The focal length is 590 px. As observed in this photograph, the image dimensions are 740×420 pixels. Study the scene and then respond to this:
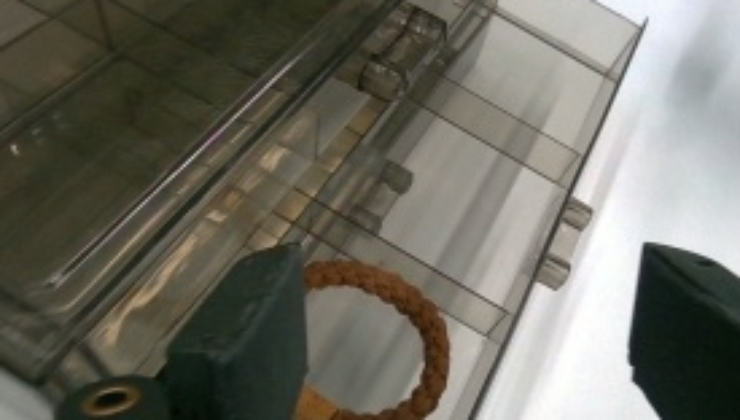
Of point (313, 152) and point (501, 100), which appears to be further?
point (501, 100)

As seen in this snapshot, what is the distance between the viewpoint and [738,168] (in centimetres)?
28.4

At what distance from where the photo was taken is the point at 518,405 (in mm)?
200

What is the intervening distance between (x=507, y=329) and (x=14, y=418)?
14.7 centimetres

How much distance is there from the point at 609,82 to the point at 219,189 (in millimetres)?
177

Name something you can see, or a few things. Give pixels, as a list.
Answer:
- braided brown bracelet (380, 354)

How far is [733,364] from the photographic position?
0.07m

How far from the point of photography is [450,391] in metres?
0.20

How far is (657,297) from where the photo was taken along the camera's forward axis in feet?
0.28

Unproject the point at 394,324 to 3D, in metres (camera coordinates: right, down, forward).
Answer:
(0.009, 0.042, 0.211)

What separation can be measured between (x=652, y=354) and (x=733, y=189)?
0.761ft

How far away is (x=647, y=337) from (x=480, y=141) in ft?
0.61

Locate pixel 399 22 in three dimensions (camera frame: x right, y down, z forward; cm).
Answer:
(0.8, -5.0, 16.0)

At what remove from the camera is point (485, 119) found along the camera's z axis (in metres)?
0.28

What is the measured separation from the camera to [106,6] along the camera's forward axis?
0.538 ft

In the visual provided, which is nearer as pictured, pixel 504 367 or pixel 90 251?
pixel 90 251

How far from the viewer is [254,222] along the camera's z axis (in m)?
0.14

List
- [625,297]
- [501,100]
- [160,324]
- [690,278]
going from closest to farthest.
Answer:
[690,278]
[160,324]
[625,297]
[501,100]
